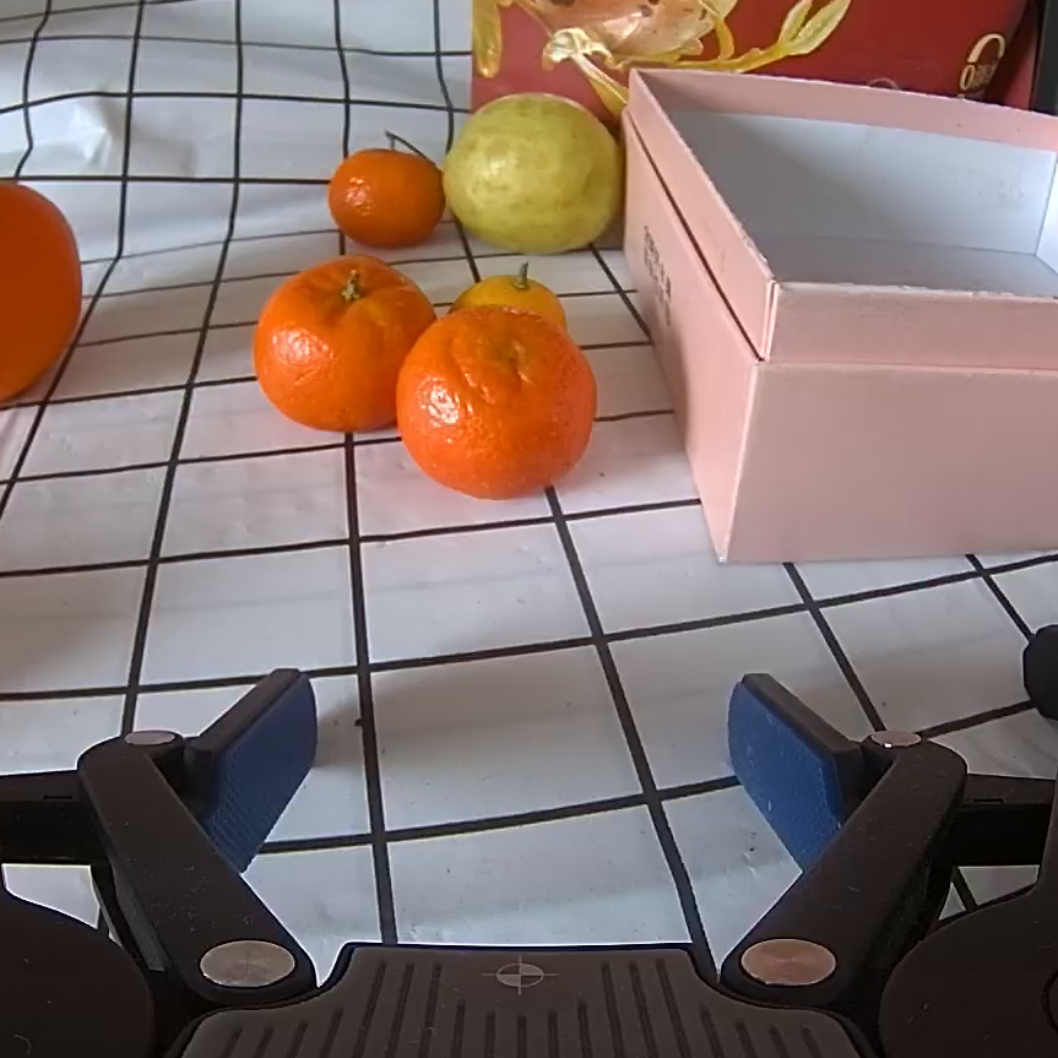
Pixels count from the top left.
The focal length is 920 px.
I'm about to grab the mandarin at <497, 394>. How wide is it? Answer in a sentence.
The width of the mandarin at <497, 394> is 4.5 centimeters.
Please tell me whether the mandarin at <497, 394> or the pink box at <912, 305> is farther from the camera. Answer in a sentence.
Of the mandarin at <497, 394> and the pink box at <912, 305>, the more remote from the camera is the mandarin.
